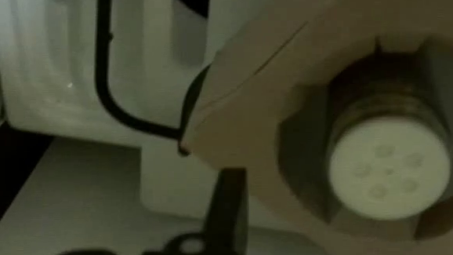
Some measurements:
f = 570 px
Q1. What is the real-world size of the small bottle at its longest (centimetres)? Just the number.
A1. 5.5

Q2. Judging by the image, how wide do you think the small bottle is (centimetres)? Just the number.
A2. 3.7

